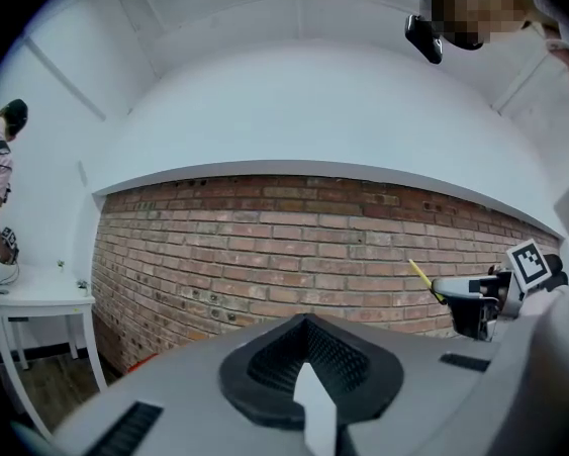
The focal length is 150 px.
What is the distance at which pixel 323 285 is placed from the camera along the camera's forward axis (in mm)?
519

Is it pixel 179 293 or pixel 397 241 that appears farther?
pixel 179 293

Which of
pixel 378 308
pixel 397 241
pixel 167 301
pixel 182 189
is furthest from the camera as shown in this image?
pixel 182 189

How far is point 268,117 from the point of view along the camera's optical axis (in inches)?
23.08

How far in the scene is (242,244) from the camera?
24.01 inches

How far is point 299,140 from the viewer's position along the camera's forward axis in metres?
0.527

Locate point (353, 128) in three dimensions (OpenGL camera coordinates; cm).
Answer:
(26.3, 39.9, -51.1)

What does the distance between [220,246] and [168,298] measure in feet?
1.268

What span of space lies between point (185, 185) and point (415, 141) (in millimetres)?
1125

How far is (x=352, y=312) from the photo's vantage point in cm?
47.5

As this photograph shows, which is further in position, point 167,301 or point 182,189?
point 182,189

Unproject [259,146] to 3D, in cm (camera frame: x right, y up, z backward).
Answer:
(-10.0, 31.2, -54.7)

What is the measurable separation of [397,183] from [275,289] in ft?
2.140

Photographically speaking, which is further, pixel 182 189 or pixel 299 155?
pixel 182 189

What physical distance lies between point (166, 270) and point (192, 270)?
0.174 meters

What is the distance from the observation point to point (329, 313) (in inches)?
19.15

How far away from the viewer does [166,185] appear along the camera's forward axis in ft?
2.553

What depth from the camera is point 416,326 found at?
0.406m

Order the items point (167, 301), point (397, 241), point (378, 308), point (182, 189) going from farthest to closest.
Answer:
point (182, 189) > point (167, 301) > point (397, 241) > point (378, 308)

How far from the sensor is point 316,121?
21.36 inches

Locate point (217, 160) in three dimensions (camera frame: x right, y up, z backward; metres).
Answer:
(-0.266, 0.267, -0.562)

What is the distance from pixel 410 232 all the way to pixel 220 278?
81.2cm

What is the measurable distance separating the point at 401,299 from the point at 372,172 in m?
0.505
